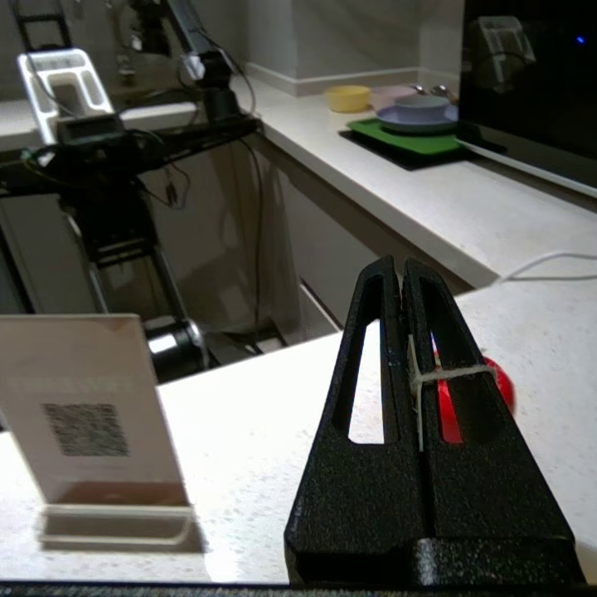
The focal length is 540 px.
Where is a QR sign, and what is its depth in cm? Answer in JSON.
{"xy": [84, 424], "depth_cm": 32.1}
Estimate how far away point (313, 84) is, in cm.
154.4
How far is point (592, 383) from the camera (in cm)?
45.2
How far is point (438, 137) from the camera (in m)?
1.05
